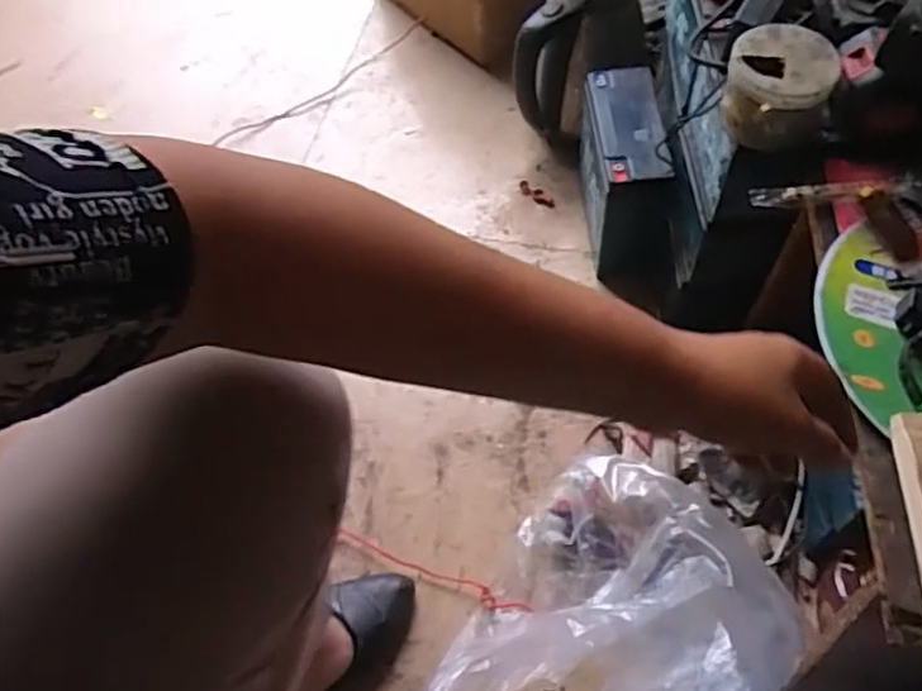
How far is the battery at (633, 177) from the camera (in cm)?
92.2
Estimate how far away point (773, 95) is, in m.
0.618
